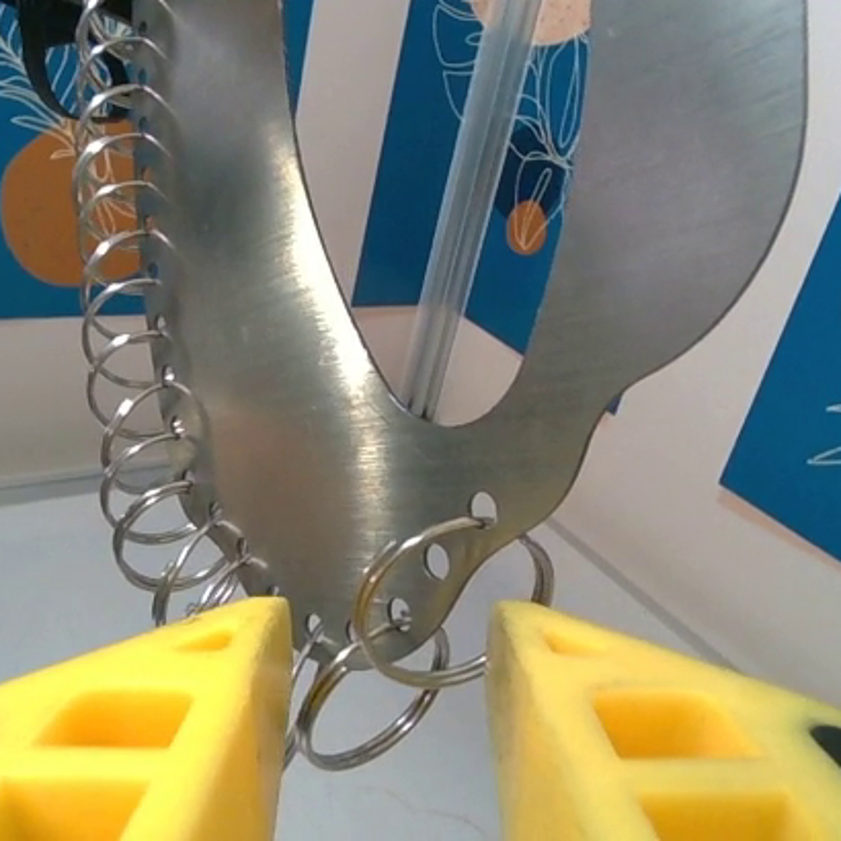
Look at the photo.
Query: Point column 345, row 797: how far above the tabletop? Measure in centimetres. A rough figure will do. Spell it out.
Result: Zero centimetres.
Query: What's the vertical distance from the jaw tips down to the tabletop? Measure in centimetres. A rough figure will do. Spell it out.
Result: Thirty-seven centimetres.
